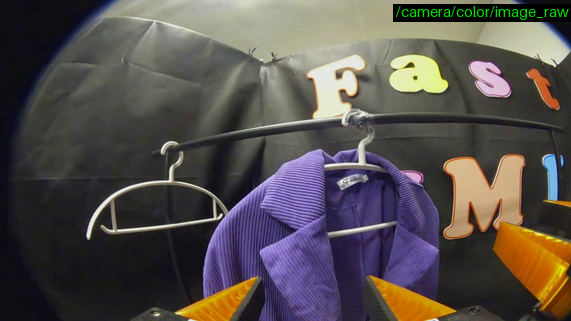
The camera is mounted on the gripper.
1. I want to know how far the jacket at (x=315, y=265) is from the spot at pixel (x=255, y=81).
39.8 inches
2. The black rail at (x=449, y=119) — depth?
8.8 inches
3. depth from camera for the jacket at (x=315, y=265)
5.8 inches
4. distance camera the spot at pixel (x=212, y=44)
28.9 inches
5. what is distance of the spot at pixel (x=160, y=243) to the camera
18.0 inches
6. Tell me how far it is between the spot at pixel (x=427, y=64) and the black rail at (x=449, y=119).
24.6 inches
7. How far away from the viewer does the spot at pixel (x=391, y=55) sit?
27.1 inches
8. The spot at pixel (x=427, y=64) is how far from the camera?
23.5 inches
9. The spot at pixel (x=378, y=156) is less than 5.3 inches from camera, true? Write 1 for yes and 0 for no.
0
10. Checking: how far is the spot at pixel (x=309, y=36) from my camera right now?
43.5 inches
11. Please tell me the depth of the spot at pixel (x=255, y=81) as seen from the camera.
38.2 inches
